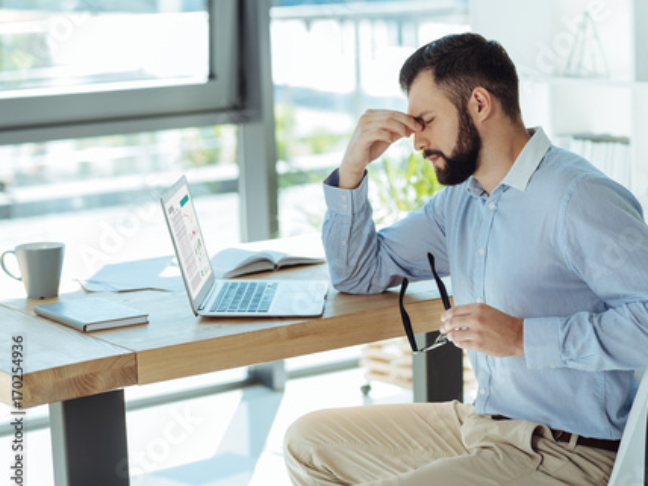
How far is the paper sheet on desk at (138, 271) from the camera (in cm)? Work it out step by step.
Edges: (82, 286), (180, 272)
Physical size ≈ 22.4 cm
Size in pixels = sqrt((180 - 82)^2 + (286 - 272)^2) = 99 px
Focal length ≈ 1080 px
Depth = focal length * physical size / size in pixels = 1080 * 22.4 / 99 = 244.4 cm
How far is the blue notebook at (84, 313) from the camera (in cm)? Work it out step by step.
Edges: (44, 317), (141, 311)
Physical size ≈ 18.7 cm
Size in pixels = sqrt((141 - 44)^2 + (317 - 311)^2) = 97 px
Depth = focal length * physical size / size in pixels = 1080 * 18.7 / 97 = 208.2 cm
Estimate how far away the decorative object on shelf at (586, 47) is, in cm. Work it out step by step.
Edges: (586, 10), (586, 77)
Physical size ≈ 22.3 cm
Size in pixels = 77 - 10 = 67 px
Depth = focal length * physical size / size in pixels = 1080 * 22.3 / 67 = 359.5 cm
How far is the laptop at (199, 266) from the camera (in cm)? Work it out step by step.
Edges: (161, 197), (321, 315)
Physical size ≈ 40.0 cm
Size in pixels = sqrt((321 - 161)^2 + (315 - 197)^2) = 199 px
Depth = focal length * physical size / size in pixels = 1080 * 40.0 / 199 = 217.1 cm
